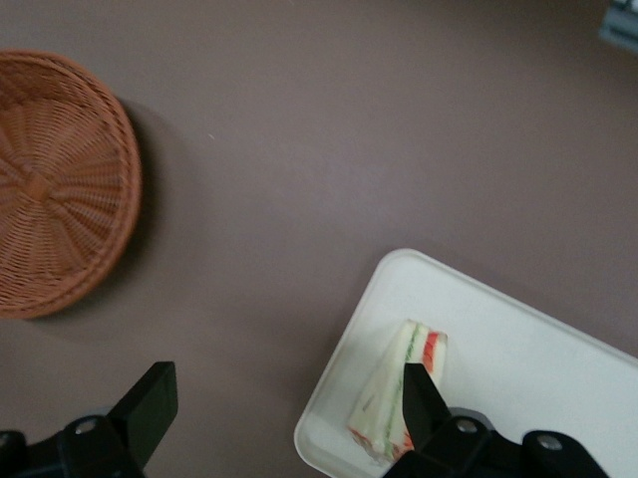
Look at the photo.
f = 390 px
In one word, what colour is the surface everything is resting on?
Brown
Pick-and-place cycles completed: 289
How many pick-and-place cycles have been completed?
289 cycles
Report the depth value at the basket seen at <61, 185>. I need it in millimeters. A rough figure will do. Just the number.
450
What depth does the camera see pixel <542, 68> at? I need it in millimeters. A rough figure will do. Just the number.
416
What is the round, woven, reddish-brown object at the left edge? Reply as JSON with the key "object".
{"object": "wicker basket"}
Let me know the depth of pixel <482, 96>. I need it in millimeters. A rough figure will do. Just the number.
421
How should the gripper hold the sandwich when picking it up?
Gently, without squashing it
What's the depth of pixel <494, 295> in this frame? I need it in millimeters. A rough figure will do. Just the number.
413
